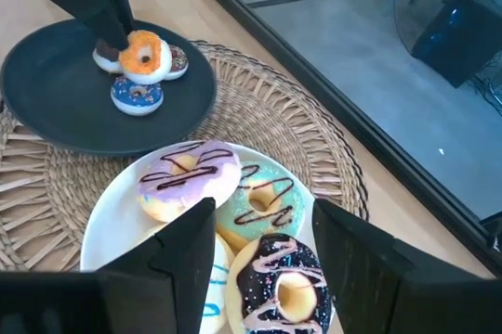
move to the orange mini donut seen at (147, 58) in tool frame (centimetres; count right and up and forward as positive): -10.0, +5.1, +21.3
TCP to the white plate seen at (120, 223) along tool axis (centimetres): 10.4
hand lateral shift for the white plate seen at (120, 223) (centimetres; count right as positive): -10.1
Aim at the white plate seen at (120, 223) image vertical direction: down
